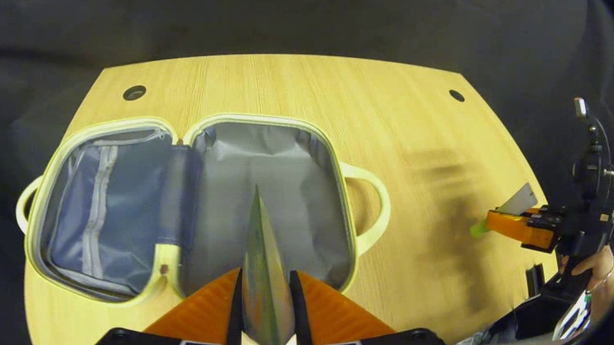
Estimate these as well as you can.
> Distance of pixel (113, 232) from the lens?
27.1 centimeters
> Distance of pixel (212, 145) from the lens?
39.5 centimeters
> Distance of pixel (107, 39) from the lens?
39.9 centimeters
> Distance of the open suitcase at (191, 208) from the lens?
32.5 centimeters
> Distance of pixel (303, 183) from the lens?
40.9 centimeters
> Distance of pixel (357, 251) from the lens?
30.0 centimeters
